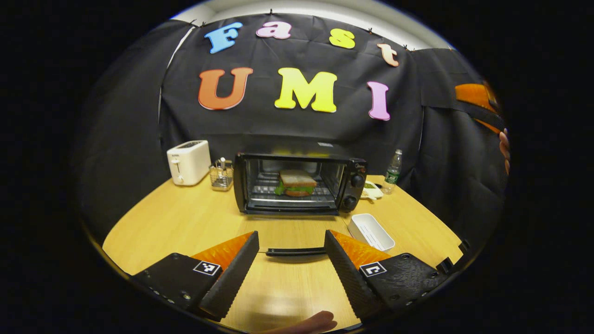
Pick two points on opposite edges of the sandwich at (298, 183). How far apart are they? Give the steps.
True span ≈ 10.3 cm
Edges: (279, 181), (316, 185)
Apparent span = sqrt((316 - 279)^2 + (185 - 181)^2) = 37 px
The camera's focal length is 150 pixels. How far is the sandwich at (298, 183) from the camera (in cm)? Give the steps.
Distance = focal length * true span / apparent span = 150 * 10.3 / 37 = 41.8 cm
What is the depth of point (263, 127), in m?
0.682
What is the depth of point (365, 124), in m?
0.719
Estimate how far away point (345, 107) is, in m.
0.689
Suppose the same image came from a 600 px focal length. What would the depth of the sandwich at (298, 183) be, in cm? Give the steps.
Distance = focal length * true span / apparent span = 600 * 10.3 / 37 = 167.0 cm
